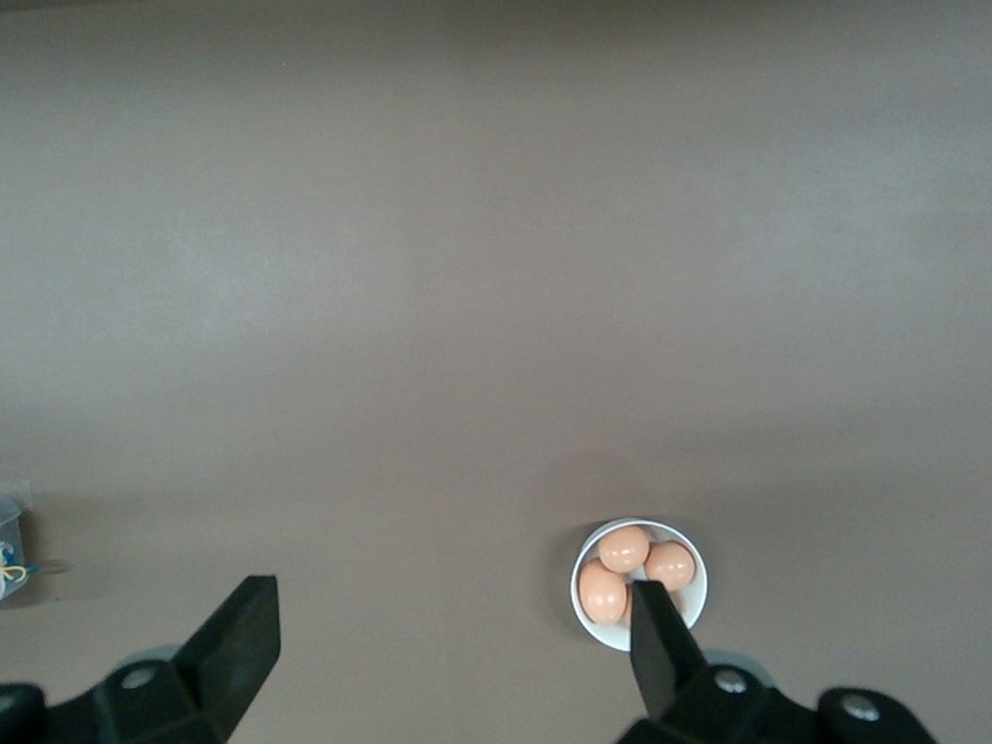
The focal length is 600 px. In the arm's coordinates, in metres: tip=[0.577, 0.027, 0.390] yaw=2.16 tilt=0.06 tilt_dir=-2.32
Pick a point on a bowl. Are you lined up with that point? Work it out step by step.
Bowl: pixel (690, 597)
Going straight down, the gripper lands at: (490, 416)
Offset right in the picture ≈ 0.175 m
Offset up in the picture ≈ -0.160 m
Picture right, in the arm's axes = (cos(yaw), sin(yaw)) = (cos(2.16), sin(2.16)) = (-0.556, 0.831)
Picture up, in the arm's axes = (-sin(yaw), cos(yaw)) = (-0.831, -0.556)
Move = offset right · picture right + offset up · picture up = 0.175 · (-0.556, 0.831) + (-0.160) · (-0.831, -0.556) = (0.036, 0.234) m
Goal = tip + move = (0.577, 0.027) + (0.036, 0.234) = (0.613, 0.261) m
Length of the move = √(0.036² + 0.234²) = 0.237 m
Lined up (within 0.02 m)? 0.237 ≥ 0.02, so no
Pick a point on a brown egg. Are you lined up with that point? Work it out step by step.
Brown egg: pixel (600, 588)
Going straight down, the gripper lands at: (490, 416)
Offset right in the picture ≈ 0.094 m
Offset up in the picture ≈ -0.147 m
Picture right, in the arm's axes = (cos(yaw), sin(yaw)) = (cos(2.16), sin(2.16)) = (-0.556, 0.831)
Picture up, in the arm's axes = (-sin(yaw), cos(yaw)) = (-0.831, -0.556)
Move = offset right · picture right + offset up · picture up = 0.094 · (-0.556, 0.831) + (-0.147) · (-0.831, -0.556) = (0.070, 0.160) m
Goal = tip + move = (0.577, 0.027) + (0.070, 0.160) = (0.647, 0.187) m
Length of the move = √(0.070² + 0.160²) = 0.175 m
Lined up (within 0.02 m)? 0.175 ≥ 0.02, so no
